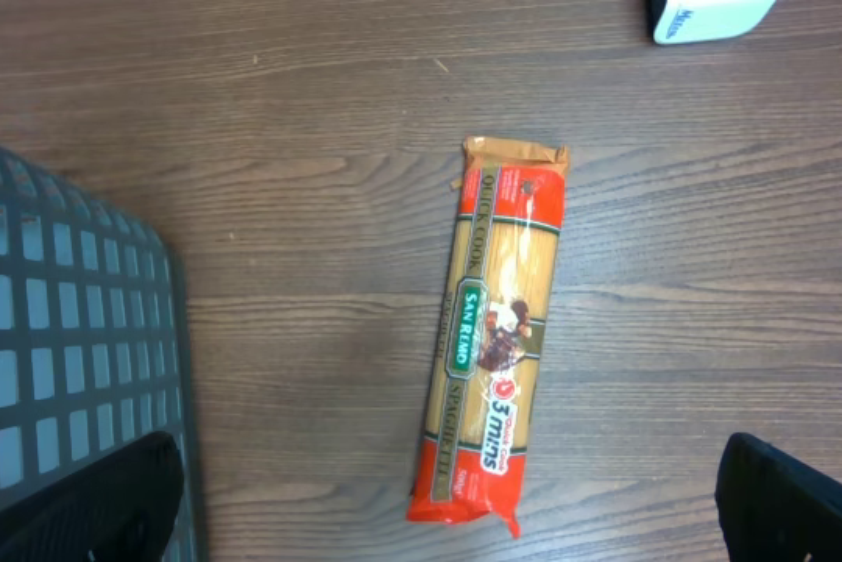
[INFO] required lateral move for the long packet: Right
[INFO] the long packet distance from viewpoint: 15.8 in
